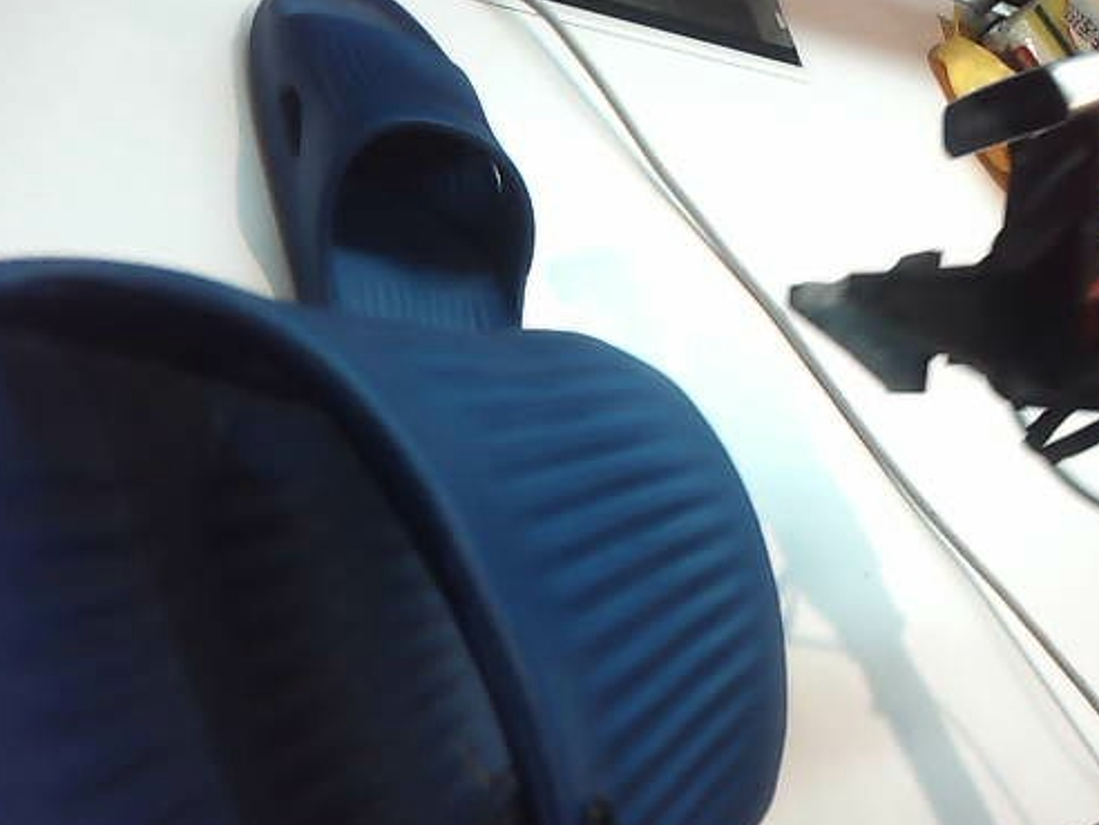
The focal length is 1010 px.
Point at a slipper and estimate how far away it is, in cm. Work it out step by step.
Position in the image: (400, 200)
Edges: (271, 185), (490, 130)
Apparent size = √((490 - 271)² + (185 - 130)²) = 226 px
Actual size ≈ 10.1 cm
Distance = focal length · actual size / apparent size = 1010 · 10.1 / 226 = 45.1 cm
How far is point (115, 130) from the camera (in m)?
0.440
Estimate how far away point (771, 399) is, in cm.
60.5
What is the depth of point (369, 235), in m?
0.468
